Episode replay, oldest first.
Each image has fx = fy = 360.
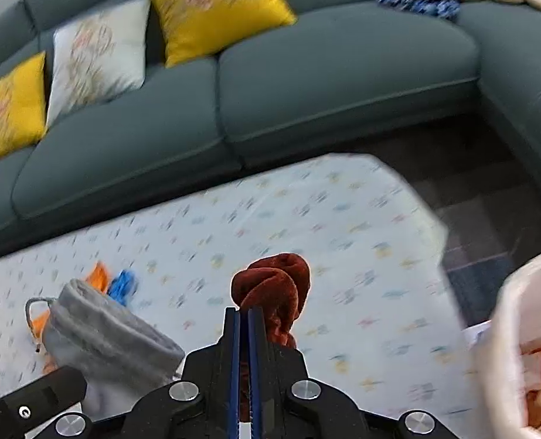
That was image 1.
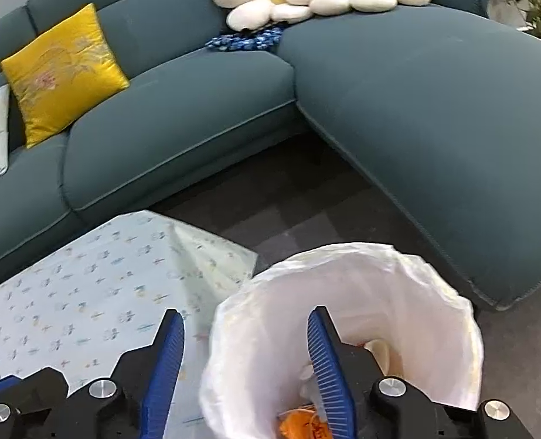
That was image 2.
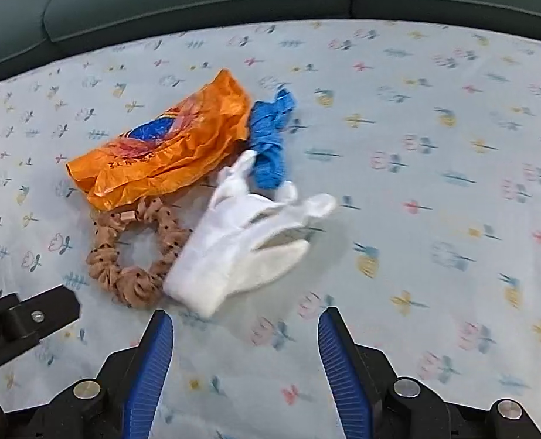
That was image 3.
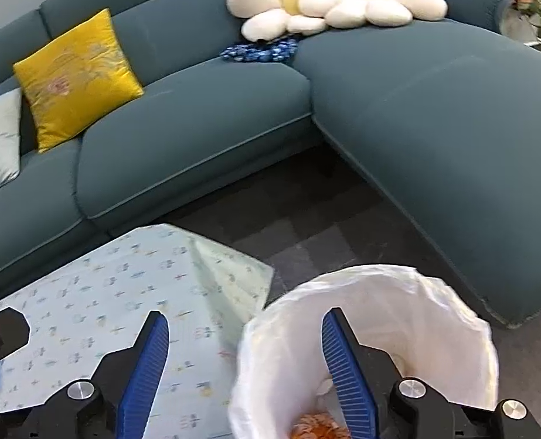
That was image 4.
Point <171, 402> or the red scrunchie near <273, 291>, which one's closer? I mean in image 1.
point <171, 402>
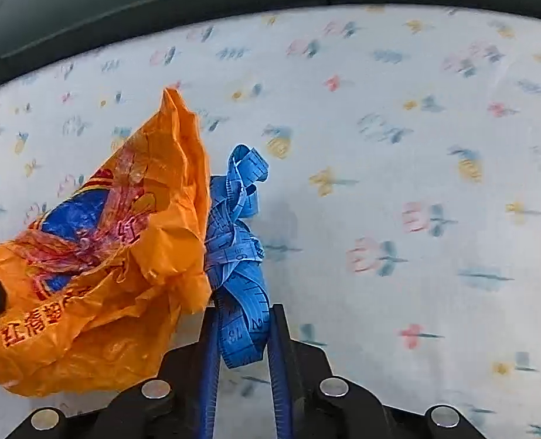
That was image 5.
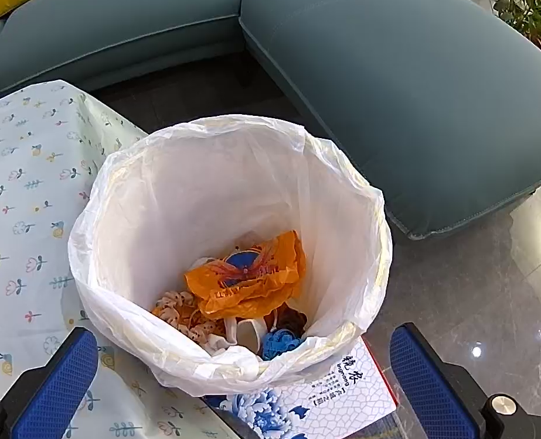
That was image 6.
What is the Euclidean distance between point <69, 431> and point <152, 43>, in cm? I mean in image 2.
138.3 cm
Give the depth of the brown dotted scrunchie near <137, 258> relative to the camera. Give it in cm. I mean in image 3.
23.0 cm
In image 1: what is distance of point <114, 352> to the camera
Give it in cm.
14.0 cm
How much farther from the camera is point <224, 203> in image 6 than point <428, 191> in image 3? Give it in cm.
20.1 cm
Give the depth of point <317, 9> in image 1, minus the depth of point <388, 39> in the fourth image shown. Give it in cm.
16.3 cm
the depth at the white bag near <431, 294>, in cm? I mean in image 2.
33.0 cm
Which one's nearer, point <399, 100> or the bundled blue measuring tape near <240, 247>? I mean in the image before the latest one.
the bundled blue measuring tape near <240, 247>
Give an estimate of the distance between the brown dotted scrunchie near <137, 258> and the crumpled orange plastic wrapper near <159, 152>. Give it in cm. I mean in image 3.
7.6 cm
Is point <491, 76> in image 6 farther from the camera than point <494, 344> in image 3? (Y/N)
Y
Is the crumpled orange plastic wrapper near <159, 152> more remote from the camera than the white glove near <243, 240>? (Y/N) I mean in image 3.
Y
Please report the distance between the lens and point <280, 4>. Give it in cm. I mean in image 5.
54.7 cm
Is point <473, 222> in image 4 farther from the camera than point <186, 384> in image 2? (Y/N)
Y
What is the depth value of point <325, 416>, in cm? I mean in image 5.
7.0 cm
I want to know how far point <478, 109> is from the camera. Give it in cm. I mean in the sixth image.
50.2 cm
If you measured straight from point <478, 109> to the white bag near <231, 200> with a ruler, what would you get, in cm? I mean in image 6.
42.4 cm
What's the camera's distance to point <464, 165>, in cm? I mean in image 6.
46.4 cm
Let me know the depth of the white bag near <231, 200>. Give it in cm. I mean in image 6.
42.3 cm
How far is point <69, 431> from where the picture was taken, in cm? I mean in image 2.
5.9 cm
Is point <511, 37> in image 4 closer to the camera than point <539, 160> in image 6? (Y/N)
N
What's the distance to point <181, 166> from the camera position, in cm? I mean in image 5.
11.3 cm
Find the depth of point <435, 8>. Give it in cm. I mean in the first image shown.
85.8 cm
